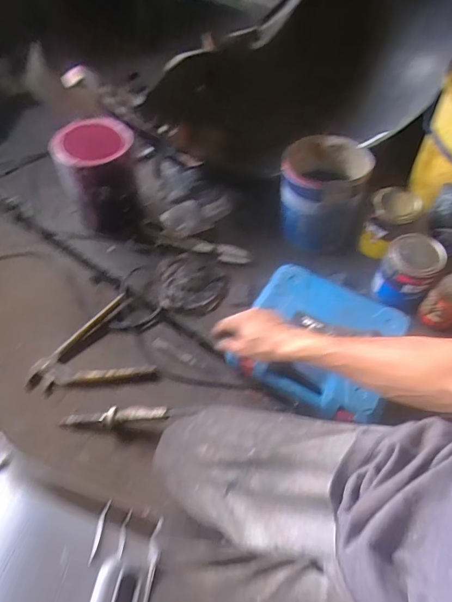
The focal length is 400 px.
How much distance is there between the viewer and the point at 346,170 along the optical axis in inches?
34.81

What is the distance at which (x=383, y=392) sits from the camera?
474 millimetres

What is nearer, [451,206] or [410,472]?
[410,472]

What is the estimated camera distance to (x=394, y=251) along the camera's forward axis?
2.447ft

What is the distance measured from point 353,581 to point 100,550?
211 mm

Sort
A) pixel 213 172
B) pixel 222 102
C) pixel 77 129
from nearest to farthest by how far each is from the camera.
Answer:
pixel 77 129, pixel 213 172, pixel 222 102

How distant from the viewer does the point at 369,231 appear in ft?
2.778

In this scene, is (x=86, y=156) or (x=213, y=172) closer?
(x=86, y=156)

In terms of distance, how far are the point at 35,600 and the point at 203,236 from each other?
2.434ft

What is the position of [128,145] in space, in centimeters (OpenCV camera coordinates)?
(-19.6, -31.3, 80.5)

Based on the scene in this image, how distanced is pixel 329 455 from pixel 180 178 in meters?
0.725

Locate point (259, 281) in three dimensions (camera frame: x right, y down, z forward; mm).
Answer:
(73, -42, 874)

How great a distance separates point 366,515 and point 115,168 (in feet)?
2.645

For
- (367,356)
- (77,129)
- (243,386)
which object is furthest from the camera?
(77,129)

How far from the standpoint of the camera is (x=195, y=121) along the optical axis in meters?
1.100

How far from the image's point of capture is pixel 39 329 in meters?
0.826

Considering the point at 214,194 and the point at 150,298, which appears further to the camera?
the point at 214,194

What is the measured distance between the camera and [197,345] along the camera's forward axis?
791 millimetres

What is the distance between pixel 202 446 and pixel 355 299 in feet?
1.333

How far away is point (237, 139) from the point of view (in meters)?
1.200

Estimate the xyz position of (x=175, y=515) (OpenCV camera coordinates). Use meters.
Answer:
(-0.078, 0.327, 0.611)

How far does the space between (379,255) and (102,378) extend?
0.631 m

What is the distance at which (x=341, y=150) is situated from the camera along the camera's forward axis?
0.843m
